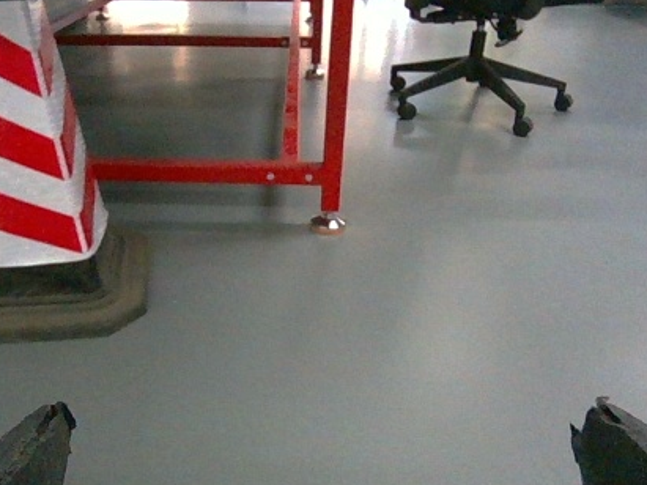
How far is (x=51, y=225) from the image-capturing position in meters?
1.025

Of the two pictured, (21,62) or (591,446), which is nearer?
(591,446)

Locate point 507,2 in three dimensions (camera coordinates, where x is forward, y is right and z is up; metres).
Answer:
(1.982, 0.541, 0.711)

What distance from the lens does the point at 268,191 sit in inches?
63.46

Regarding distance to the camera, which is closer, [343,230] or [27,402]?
[27,402]

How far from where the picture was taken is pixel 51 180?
39.50 inches

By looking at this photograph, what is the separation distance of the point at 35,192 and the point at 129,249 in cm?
27.2

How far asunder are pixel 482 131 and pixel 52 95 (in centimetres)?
145.9

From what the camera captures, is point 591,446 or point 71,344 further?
point 71,344

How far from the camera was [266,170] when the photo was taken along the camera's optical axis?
53.52 inches

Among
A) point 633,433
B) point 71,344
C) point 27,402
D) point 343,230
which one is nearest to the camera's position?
point 633,433

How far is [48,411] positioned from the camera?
0.301ft

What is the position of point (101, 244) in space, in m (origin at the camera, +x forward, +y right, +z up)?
(1.159, -0.418, -0.005)

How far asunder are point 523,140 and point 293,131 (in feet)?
2.703

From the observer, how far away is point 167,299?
115.2 cm

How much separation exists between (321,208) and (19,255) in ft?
2.119

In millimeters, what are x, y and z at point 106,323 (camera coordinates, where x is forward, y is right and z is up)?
(1044, -370, -138)

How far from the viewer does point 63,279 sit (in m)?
1.061

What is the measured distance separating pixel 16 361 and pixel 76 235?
0.752 ft

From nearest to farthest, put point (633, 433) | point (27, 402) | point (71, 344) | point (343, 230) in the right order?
1. point (633, 433)
2. point (27, 402)
3. point (71, 344)
4. point (343, 230)

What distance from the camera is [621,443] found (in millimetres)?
90

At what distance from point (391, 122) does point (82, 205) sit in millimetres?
1306

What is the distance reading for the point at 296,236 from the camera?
139.8cm
